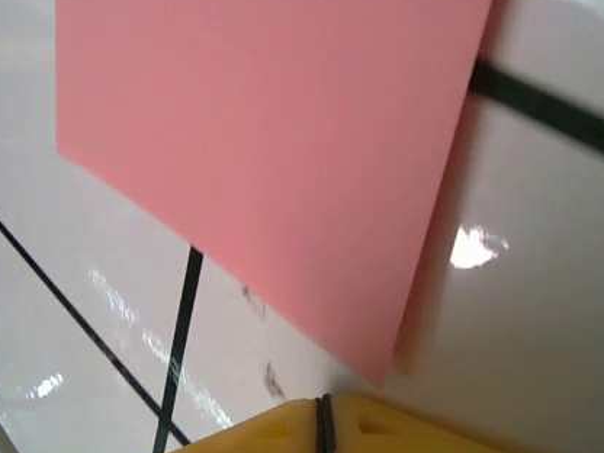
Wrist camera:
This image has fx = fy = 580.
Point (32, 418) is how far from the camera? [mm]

200

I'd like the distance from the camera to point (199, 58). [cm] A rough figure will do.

10

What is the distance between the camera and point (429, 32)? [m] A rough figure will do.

0.07

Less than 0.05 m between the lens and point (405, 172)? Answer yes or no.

no

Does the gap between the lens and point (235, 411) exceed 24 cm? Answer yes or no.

no

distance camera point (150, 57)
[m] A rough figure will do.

0.10

